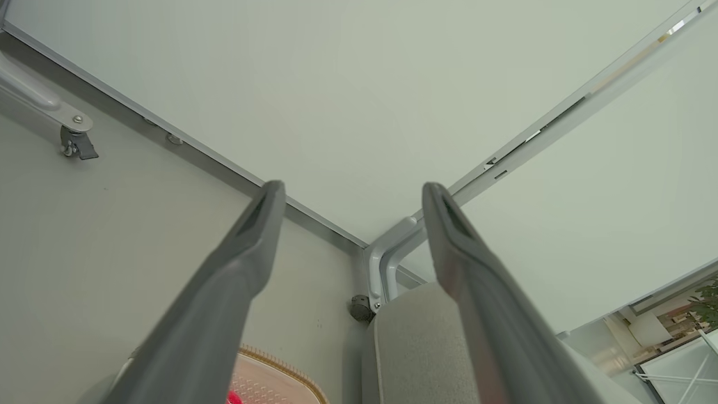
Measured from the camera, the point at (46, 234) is 48.2 centimeters away.
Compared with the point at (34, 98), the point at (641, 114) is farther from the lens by 28.5 centimeters.
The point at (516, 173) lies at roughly 85.9 centimeters from the camera.
